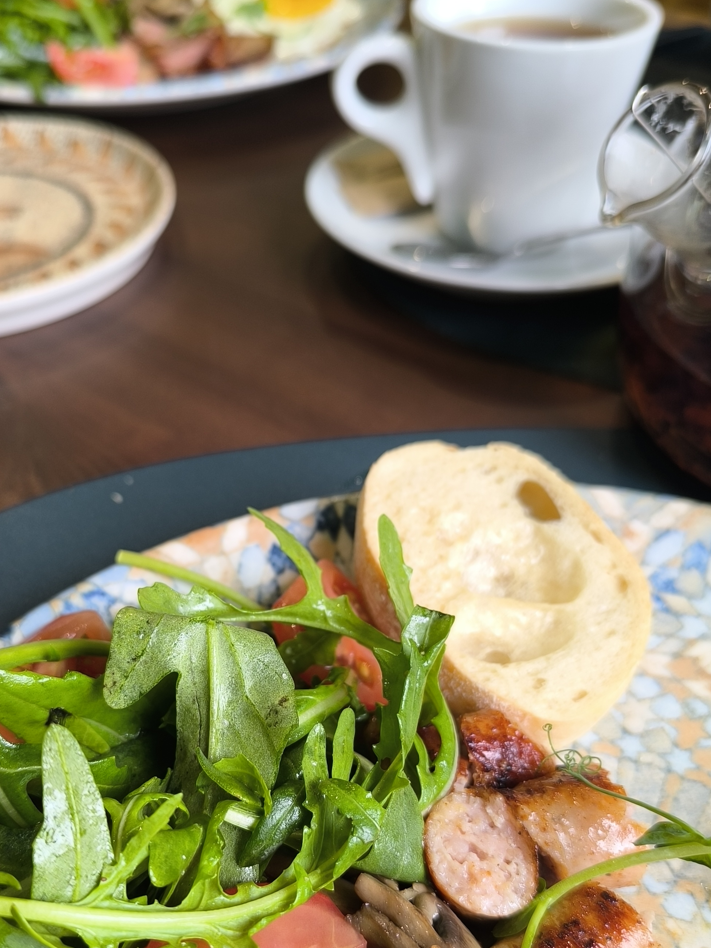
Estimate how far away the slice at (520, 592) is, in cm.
21.9
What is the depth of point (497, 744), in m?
0.185
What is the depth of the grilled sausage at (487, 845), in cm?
17.9
